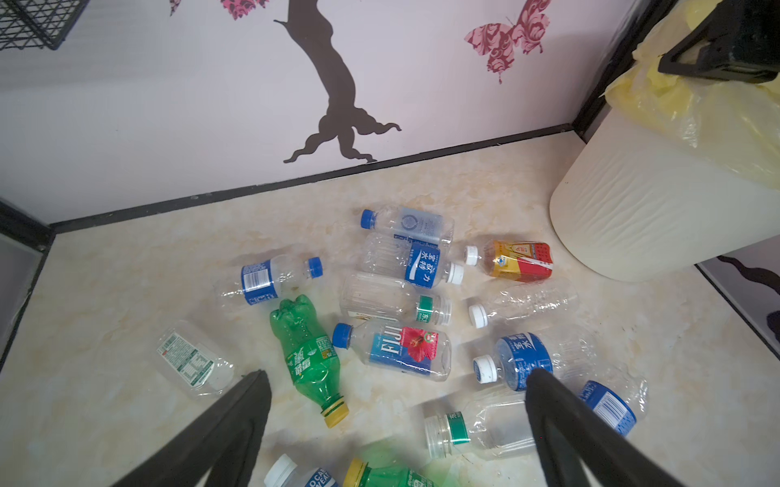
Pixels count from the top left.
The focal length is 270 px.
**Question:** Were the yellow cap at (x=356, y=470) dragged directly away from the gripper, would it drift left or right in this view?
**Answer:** left

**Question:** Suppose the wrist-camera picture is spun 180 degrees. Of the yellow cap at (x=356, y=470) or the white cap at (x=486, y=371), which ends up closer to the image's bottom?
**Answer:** the white cap

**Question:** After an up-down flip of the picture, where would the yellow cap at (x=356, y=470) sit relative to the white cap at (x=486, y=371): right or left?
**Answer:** left

